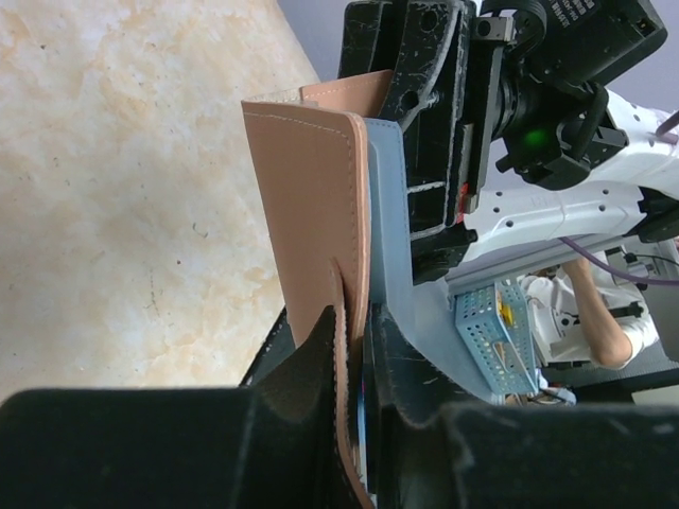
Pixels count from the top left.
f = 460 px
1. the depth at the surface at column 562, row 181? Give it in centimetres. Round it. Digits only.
31
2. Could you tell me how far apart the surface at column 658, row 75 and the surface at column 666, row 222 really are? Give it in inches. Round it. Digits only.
11
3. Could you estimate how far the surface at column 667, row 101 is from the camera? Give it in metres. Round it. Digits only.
0.63
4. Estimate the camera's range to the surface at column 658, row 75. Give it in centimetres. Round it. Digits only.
61
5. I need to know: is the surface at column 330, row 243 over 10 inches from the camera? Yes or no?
No
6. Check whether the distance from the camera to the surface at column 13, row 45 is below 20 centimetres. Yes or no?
No
